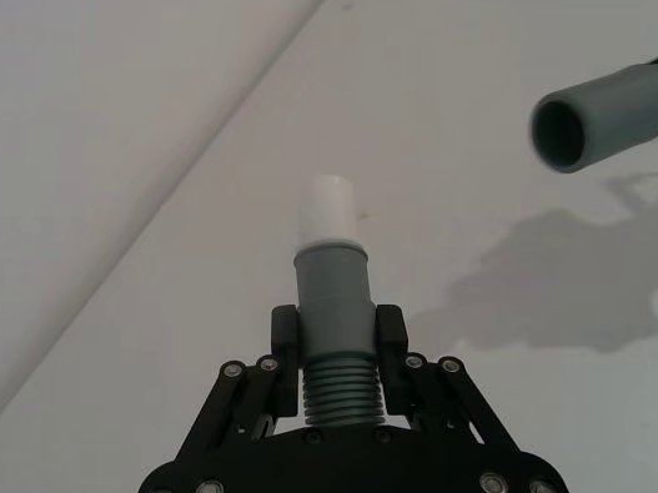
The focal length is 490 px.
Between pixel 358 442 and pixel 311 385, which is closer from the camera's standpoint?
pixel 358 442

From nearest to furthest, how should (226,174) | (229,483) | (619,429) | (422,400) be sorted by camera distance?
1. (229,483)
2. (422,400)
3. (619,429)
4. (226,174)

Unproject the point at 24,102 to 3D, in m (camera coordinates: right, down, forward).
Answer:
(-0.191, -0.090, 0.306)

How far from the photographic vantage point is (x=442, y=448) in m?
0.10

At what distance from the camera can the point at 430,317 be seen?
0.28 metres

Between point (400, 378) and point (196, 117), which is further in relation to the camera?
point (196, 117)

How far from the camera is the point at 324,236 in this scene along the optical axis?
0.16 m

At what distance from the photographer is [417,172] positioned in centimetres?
34.2

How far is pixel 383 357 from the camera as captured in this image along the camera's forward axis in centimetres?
14.4

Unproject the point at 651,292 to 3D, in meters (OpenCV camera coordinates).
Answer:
(0.168, 0.024, 0.256)

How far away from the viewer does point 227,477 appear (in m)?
0.10

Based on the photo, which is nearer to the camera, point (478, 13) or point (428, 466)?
point (428, 466)

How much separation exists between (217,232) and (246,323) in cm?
8.4

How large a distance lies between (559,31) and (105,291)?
1.289 ft

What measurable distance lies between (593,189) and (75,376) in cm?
34.9

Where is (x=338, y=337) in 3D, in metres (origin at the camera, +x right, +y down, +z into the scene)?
(0.003, 0.027, 0.144)

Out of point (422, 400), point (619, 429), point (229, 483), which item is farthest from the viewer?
point (619, 429)

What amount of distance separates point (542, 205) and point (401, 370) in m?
0.20

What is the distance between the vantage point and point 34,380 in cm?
31.9

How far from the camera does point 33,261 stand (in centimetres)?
33.7

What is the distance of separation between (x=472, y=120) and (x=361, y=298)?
0.24 metres

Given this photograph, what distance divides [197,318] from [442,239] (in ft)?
0.55

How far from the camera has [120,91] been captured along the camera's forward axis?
0.36m
